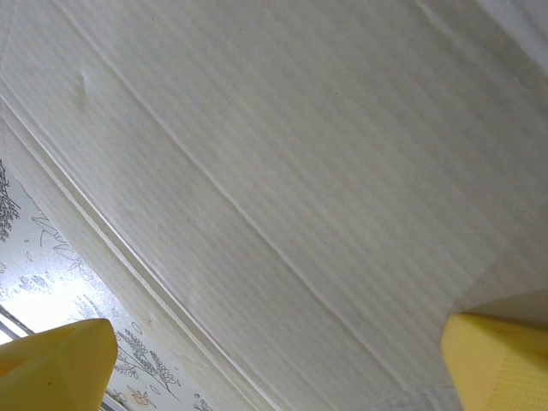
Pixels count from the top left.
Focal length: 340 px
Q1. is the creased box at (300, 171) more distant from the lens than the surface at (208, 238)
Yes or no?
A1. No.

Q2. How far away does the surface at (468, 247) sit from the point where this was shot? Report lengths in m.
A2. Roughly 0.084 m.

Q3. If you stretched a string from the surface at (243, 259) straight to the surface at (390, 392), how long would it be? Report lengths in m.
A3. ~0.065 m

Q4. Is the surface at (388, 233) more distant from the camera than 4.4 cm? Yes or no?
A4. Yes.

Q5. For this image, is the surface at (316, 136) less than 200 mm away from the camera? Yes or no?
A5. Yes.

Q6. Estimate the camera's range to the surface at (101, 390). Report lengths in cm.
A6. Approximately 8.7 cm.

